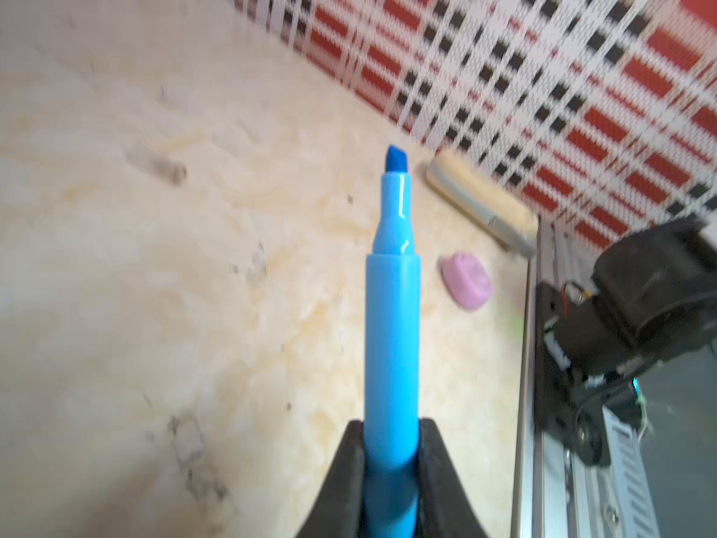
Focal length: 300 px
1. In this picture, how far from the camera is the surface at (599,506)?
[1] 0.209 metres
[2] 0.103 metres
[1] 0.209 metres
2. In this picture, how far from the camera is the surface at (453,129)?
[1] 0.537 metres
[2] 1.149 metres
[1] 0.537 metres
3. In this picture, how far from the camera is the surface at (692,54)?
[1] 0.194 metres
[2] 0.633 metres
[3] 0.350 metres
[3] 0.350 metres
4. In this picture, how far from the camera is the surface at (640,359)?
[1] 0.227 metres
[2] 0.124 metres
[1] 0.227 metres
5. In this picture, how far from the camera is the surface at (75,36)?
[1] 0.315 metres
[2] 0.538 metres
[1] 0.315 metres
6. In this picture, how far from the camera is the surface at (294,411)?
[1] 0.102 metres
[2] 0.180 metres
[2] 0.180 metres
